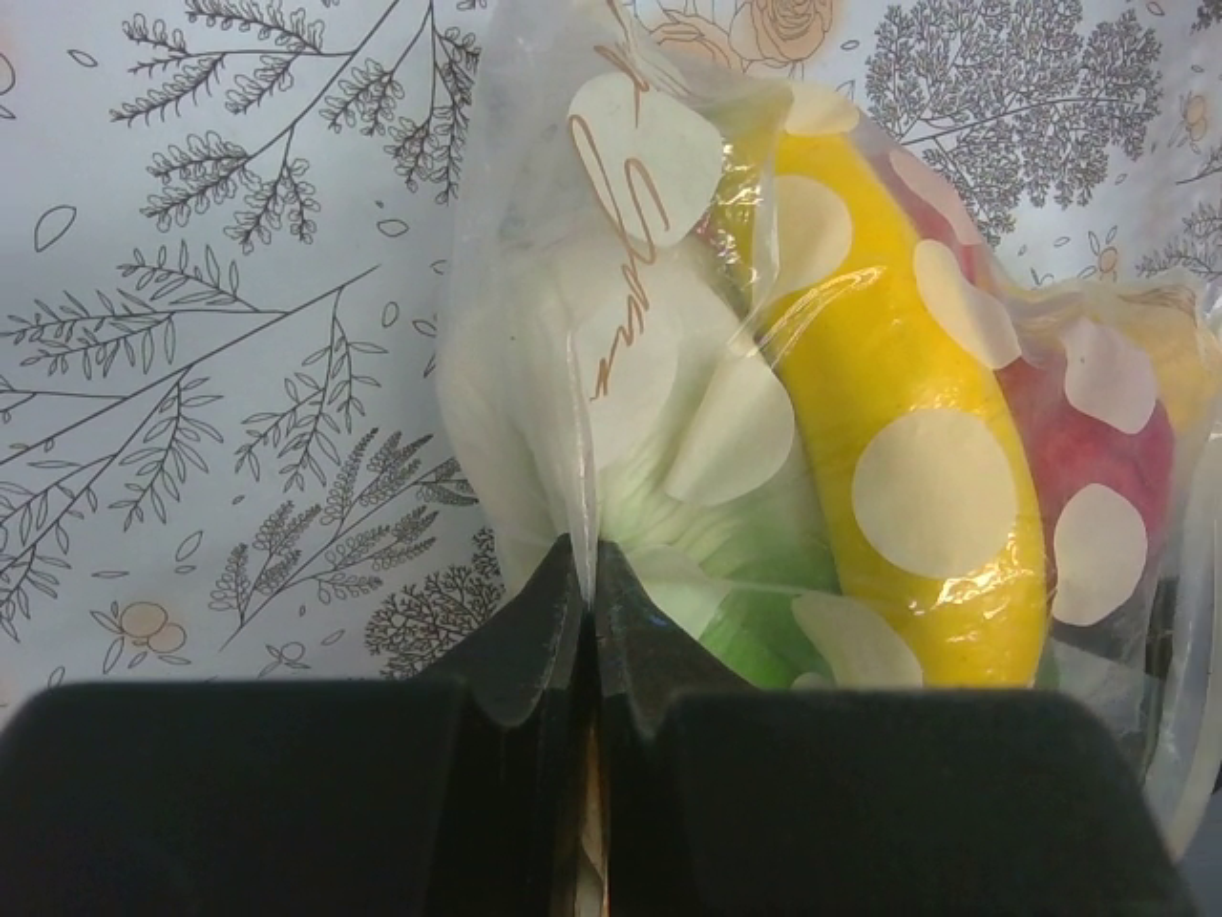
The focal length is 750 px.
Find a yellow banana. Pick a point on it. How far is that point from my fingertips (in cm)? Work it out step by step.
Where the fingertips would meet: at (588, 556), depth ~ 14.9 cm
Yellow banana: at (917, 440), depth ~ 13.0 cm
Forward = object depth - fingertip depth = 13.0 - 14.9 = -1.9 cm
Right of the fingertips ~ 5.8 cm
Down from the fingertips ~ -2.2 cm
Straight-line distance = sqrt(forward**2 + right**2 + down**2) = sqrt((-1.9)**2 + 5.8**2 + (-2.2)**2) = 6.5 cm
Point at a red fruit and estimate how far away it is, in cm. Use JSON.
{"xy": [1131, 478], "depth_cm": 14.5}
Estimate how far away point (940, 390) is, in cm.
13.2
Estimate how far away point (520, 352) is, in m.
0.137
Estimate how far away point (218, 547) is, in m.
0.185
